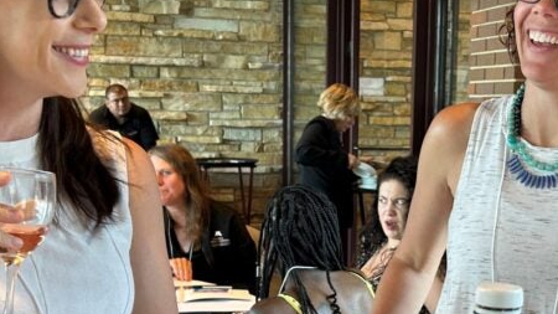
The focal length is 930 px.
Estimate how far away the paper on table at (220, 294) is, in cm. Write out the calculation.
Edges: (176, 293), (253, 295)
True size ≈ 28.5 cm
Apparent size = √((253 - 176)² + (295 - 293)²) = 77 px
Distance = focal length · true size / apparent size = 930 · 28.5 / 77 = 344.2 cm
